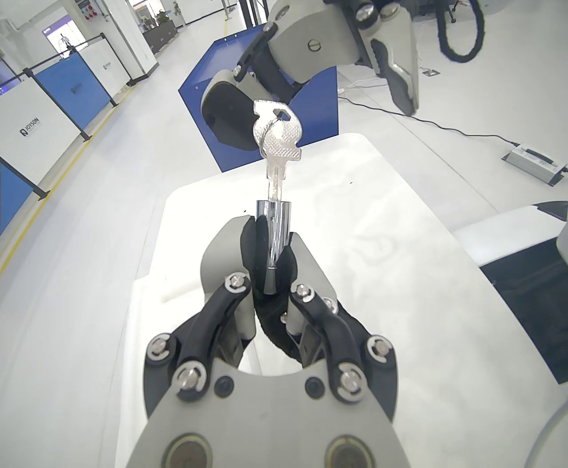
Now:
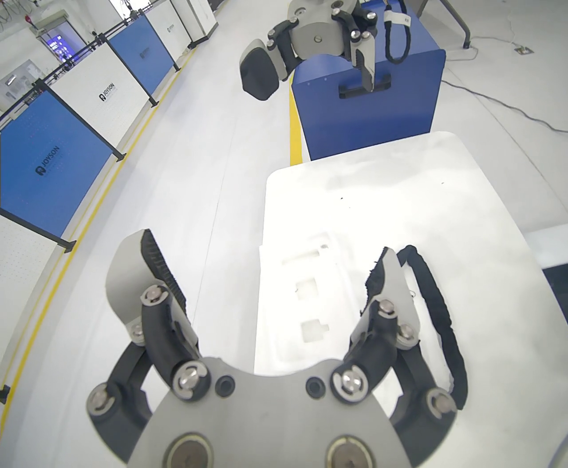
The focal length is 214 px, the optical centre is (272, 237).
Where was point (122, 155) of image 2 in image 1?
[45, 193]
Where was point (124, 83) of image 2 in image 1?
[51, 118]
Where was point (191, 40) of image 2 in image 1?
[130, 77]
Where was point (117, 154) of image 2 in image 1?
[39, 191]
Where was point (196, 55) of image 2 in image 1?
[135, 92]
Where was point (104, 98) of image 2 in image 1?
[25, 133]
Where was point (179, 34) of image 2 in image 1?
[116, 71]
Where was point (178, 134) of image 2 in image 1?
[108, 167]
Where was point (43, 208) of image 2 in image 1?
out of view
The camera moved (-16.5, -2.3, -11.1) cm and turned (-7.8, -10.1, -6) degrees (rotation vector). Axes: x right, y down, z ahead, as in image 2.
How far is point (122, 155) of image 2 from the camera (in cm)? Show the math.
Match in image 1: (45, 193)
Lens distortion: too large to triangulate
Estimated depth ≈ 290.9 cm
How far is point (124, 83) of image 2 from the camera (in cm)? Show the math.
Match in image 1: (51, 118)
Lens distortion: too large to triangulate
Estimated depth ≈ 309.4 cm
